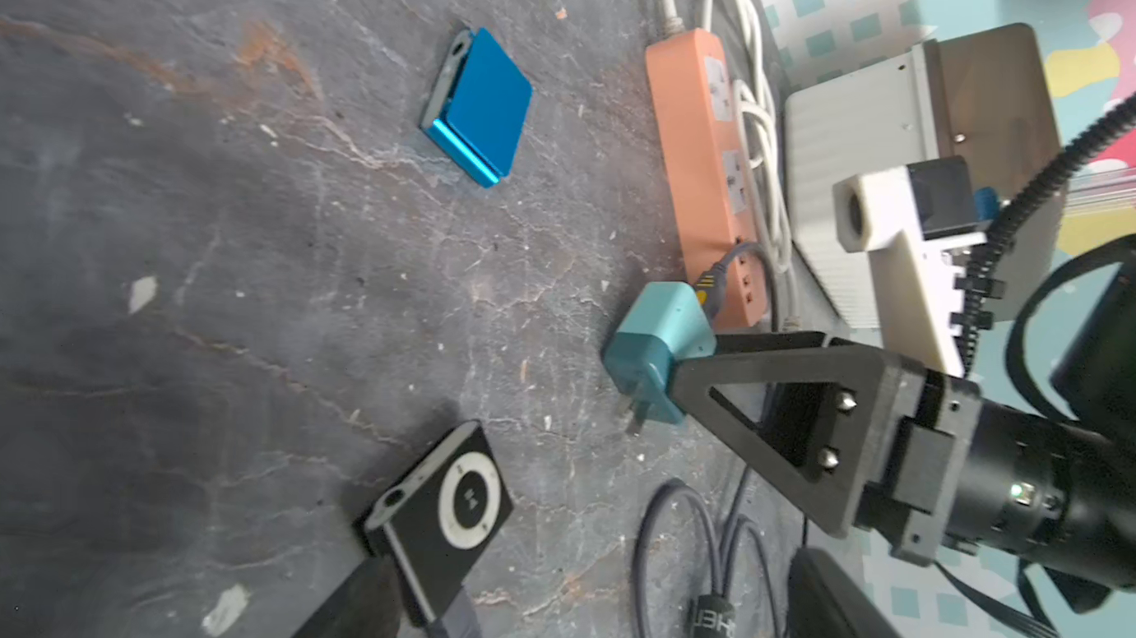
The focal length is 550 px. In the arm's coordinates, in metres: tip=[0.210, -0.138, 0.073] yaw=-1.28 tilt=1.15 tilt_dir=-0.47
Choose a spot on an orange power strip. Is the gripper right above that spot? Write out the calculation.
Orange power strip: at (685, 62)
Spot straight below the gripper: (357, 551)
Offset right in the picture ≈ 0.159 m
Offset up in the picture ≈ 0.204 m
Picture right, in the arm's axes = (cos(yaw), sin(yaw)) = (cos(-1.28), sin(-1.28)) = (0.287, -0.958)
Picture up, in the arm's axes = (-sin(yaw), cos(yaw)) = (0.958, 0.287)
Move = offset right · picture right + offset up · picture up = 0.159 · (0.287, -0.958) + 0.204 · (0.958, 0.287) = (0.241, -0.094) m
Target = tip + move = (0.210, -0.138) + (0.241, -0.094) = (0.451, -0.232) m
Distance to move = √(0.241² + (-0.094)²) = 0.259 m
Lined up (within 0.02 m)? 0.259 ≥ 0.02, so no
